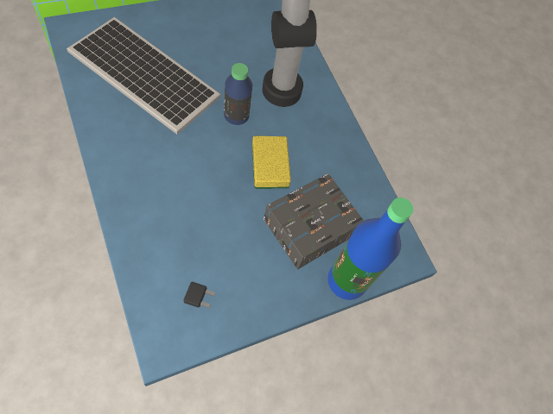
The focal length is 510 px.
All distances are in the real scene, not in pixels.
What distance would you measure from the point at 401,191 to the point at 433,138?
0.321 metres

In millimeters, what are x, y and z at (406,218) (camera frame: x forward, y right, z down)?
(655, 171, 15)

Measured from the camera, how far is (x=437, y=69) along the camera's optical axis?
7.632 feet

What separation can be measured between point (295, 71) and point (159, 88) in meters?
0.280

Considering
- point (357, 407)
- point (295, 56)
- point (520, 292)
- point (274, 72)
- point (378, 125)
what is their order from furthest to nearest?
point (378, 125)
point (520, 292)
point (357, 407)
point (274, 72)
point (295, 56)

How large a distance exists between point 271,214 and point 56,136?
4.395 ft

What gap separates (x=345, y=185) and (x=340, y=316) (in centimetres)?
85.1

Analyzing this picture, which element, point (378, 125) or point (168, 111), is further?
point (378, 125)

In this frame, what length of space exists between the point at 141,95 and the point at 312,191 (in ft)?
1.322

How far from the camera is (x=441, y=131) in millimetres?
2164

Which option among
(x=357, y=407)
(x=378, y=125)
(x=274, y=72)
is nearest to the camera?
(x=274, y=72)

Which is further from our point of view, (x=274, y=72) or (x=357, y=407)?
(x=357, y=407)

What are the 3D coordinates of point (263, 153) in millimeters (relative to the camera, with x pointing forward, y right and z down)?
(990, -26, -105)

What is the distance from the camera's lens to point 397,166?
6.740ft

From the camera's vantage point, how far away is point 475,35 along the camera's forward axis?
246.0 centimetres

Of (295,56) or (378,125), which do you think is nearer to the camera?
(295,56)

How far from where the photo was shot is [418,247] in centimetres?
97.1

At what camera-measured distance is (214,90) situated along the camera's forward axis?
1.064 meters

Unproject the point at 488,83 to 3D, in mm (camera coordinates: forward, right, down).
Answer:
(2327, 998, -584)

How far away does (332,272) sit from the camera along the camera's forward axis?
886 millimetres

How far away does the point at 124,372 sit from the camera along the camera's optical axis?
5.230 feet

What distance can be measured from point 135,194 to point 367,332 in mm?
1071

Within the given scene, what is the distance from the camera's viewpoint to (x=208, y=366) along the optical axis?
5.337 feet
